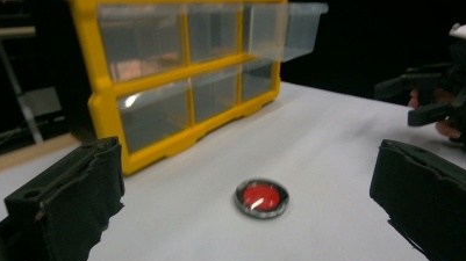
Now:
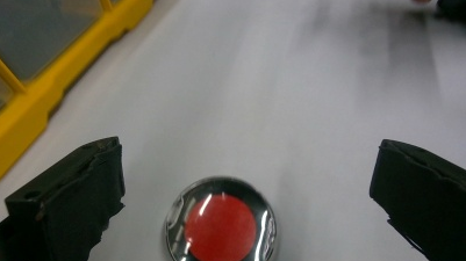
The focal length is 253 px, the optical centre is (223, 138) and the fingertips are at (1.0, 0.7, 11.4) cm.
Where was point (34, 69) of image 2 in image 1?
[201, 119]
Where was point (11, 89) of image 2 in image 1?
[188, 124]
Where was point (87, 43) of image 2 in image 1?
[223, 116]
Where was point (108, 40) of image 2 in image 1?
[232, 117]
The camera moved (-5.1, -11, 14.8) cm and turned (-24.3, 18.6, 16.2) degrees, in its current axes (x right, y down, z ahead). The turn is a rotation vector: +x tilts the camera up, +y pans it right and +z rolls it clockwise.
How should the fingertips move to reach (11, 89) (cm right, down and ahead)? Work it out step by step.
Match in image 1: (188, 124)
Lens distortion: small
Corrected for the turn = (188, 124) rotated by (24.3, -18.6, -16.2) degrees = (65, 26)
Disparity in y = 26 − 89 = -63 px
Pixels from centre = 26 − 138 = -112 px
Depth = (focal length × move down − pixels from centre × move ahead) ÷ disparity = (253 × (-11) − (-112) × 14.8) ÷ (-63) = (-2783 − (-1657.6)) ÷ (-63) = -1125.4 ÷ (-63) = 17.9 cm
Right of the camera ≈ -15.2 cm
Down from the camera ≈ -3.5 cm
From the fingertips = (right, down, depth) − fingertips = (-15.2, -3.5, 17.9) − (1.0, 0.7, 11.4) = (-16.2, -4.2, 6.5) cm
If I closed now, would that point be between the fingertips? no
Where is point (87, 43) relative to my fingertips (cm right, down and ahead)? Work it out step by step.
Match in image 1: (223, 116)
Lens distortion: small
Corrected for the turn = (223, 116) rotated by (24.3, -18.6, -16.2) degrees = (106, 6)
Disparity in y = 6 − 43 = -37 px
Pixels from centre = 6 − 138 = -132 px
Depth = (focal length × move down − pixels from centre × move ahead) ÷ disparity = (253 × (-11) − (-132) × 14.8) ÷ (-37) = (-2783 − (-1953.6)) ÷ (-37) = -829.4 ÷ (-37) = 22.4 cm
Right of the camera = (x − centre x) × depth ÷ focal length = (87 − 223) × 22.4 ÷ 253 = -12.0 cm
Down from the camera = (y − centre y) × depth ÷ focal length = (43 − 138) × 22.4 ÷ 253 = -8.4 cm
From the fingertips = (right, down, depth) − fingertips = (-12.0, -8.4, 22.4) − (1.0, 0.7, 11.4) = (-13.0, -9.1, 11.0) cm
If I closed now, would that point be between the fingertips? no
